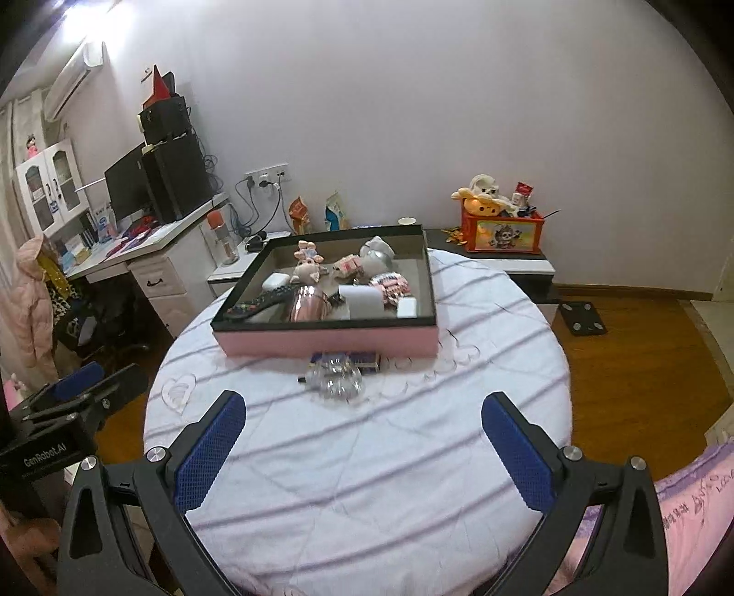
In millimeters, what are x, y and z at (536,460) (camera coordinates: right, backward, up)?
(52, -65, -44)

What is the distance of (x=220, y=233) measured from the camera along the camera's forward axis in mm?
1109

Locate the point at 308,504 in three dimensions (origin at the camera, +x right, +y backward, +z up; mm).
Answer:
(-46, -203, -165)

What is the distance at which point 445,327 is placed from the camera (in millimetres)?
345

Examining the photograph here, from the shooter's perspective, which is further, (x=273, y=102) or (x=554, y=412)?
(x=273, y=102)

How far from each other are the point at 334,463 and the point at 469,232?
1.008 meters

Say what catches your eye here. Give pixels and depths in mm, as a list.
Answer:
- orange toy box (503, 232): 974 mm
- copper cup (308, 303): 341 mm

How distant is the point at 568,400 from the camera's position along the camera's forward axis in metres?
0.236

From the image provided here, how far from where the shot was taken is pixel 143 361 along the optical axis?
1.422 m

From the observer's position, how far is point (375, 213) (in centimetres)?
126.4

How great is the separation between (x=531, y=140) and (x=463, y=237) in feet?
1.893

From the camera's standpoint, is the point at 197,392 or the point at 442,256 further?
the point at 442,256

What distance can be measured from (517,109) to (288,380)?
1.300 metres

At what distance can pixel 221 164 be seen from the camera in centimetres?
116.5

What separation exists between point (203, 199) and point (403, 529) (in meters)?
1.433

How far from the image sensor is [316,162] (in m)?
1.132

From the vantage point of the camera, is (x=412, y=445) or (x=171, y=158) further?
(x=171, y=158)

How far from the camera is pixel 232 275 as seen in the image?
1136 millimetres
